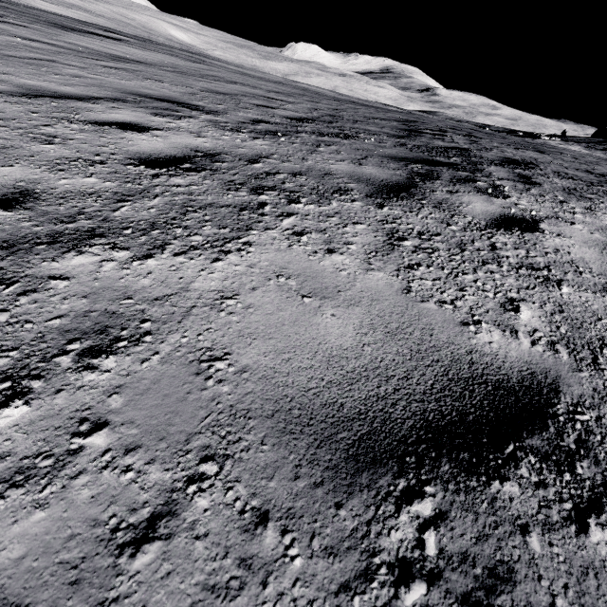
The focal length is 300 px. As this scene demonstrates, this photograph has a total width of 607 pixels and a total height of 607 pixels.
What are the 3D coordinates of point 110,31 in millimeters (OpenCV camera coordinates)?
(-9345, -13157, 14695)

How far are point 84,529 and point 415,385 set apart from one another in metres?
1.17

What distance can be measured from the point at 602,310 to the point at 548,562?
1769mm

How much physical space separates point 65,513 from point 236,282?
3.55 ft

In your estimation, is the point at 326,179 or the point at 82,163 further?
the point at 326,179

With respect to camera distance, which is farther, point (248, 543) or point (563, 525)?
point (563, 525)

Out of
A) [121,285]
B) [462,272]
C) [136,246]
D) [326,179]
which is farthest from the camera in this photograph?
[326,179]

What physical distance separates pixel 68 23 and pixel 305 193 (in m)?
17.8

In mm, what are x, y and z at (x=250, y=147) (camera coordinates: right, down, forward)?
(-635, -1882, 3660)

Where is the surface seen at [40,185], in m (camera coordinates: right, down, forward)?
(-1.78, -0.80, 2.05)

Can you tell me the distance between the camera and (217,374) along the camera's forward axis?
1.18 metres

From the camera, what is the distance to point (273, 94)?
9.04m

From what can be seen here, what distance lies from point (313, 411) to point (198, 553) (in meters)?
0.53

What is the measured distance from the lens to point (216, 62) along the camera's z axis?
1661 centimetres

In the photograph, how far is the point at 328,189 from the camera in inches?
112

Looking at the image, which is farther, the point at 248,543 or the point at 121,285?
the point at 121,285

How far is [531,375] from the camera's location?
4.71ft

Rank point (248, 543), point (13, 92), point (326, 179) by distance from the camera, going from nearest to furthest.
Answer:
point (248, 543), point (326, 179), point (13, 92)

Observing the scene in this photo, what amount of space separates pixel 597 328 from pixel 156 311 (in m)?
2.44

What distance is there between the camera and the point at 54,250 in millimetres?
1573

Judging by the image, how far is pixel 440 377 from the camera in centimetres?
134

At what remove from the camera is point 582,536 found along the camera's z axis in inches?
37.4

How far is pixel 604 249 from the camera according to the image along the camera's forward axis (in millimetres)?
2699
